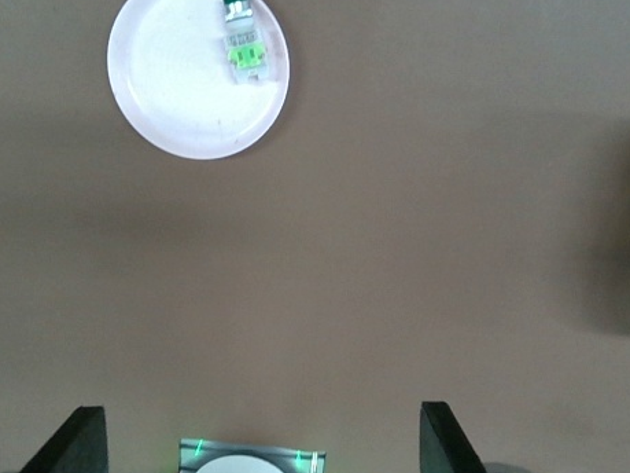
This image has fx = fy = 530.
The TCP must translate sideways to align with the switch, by 45 mm to the left.
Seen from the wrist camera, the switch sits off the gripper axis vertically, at 196 mm up.
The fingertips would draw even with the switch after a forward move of 366 mm.
